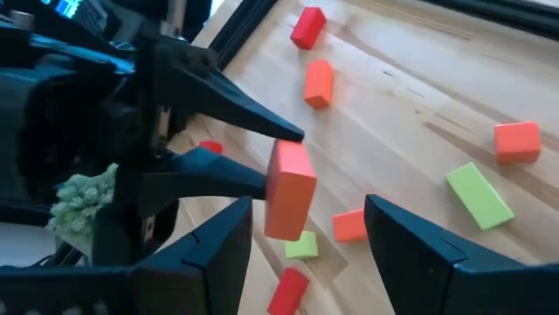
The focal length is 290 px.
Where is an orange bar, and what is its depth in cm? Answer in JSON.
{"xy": [348, 222], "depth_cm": 32.1}
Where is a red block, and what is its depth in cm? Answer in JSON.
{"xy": [311, 22], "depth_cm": 46.2}
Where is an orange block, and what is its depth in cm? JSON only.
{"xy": [319, 82], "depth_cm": 40.8}
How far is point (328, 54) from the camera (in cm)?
45.3
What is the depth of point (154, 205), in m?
0.169
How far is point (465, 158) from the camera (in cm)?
30.3
